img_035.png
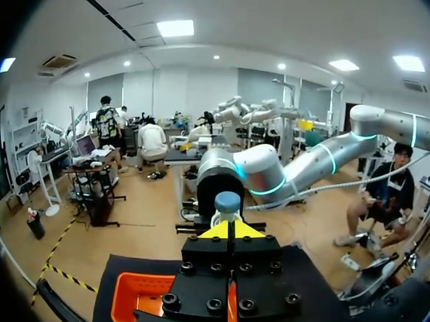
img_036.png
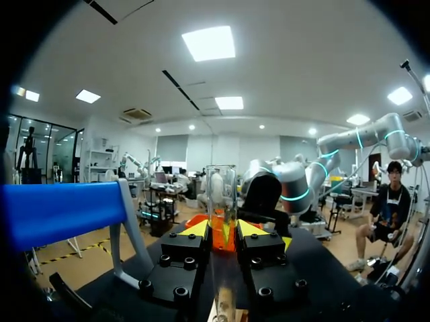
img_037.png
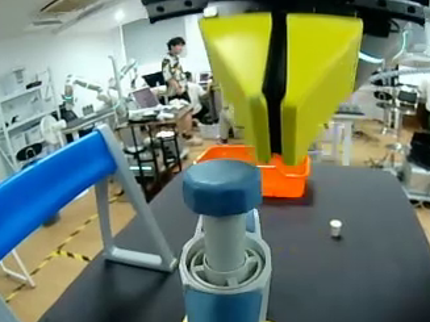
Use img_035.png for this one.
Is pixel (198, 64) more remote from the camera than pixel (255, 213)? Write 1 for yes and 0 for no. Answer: 1
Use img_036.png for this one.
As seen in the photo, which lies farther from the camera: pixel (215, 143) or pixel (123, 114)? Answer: Pixel (215, 143)
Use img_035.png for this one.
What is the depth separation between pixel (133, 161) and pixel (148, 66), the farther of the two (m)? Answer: Approximately 0.68 meters
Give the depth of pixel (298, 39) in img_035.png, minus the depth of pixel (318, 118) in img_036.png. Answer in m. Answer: -1.23 meters
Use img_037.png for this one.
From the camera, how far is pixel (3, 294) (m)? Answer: Approximately 1.43 meters
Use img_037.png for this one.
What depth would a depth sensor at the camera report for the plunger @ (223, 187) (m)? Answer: Approximately 0.06 meters
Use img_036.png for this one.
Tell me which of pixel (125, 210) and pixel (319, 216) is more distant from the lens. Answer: Pixel (319, 216)
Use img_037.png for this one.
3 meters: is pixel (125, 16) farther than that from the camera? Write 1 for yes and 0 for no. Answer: 1
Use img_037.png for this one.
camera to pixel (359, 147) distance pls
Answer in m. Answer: Approximately 3.31 meters
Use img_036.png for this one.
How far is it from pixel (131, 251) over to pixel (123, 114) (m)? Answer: Approximately 3.75 meters
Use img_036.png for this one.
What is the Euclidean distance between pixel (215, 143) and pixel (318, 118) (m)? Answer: Approximately 3.82 meters
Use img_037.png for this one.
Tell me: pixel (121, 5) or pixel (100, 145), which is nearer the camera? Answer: Pixel (100, 145)
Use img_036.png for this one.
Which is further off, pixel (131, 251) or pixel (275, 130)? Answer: Pixel (275, 130)
